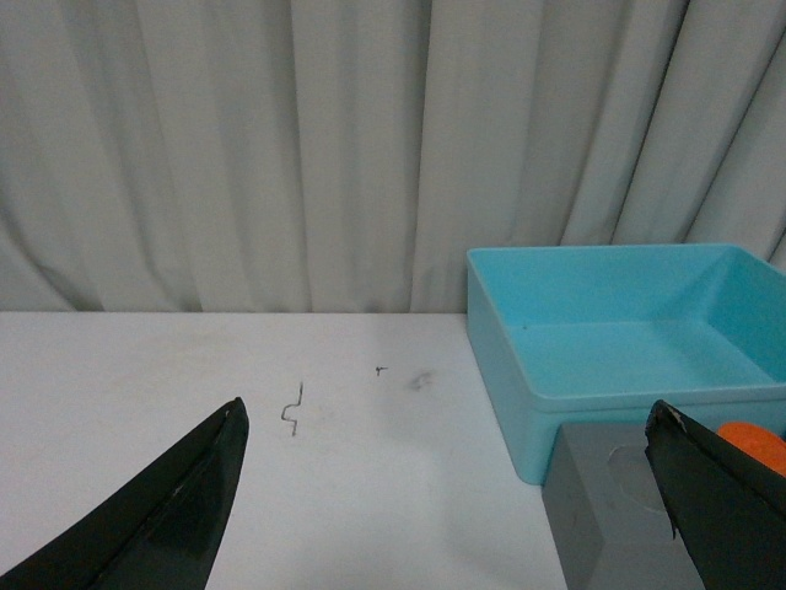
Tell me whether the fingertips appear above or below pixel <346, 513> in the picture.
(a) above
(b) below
a
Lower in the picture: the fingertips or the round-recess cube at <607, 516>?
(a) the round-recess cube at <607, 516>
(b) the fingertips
a
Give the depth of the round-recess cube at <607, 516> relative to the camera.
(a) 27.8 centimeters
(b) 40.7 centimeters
a
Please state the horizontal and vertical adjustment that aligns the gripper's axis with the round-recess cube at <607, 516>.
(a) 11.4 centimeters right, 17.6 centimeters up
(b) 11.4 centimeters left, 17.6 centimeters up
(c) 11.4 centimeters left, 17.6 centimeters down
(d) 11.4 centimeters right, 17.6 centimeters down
d
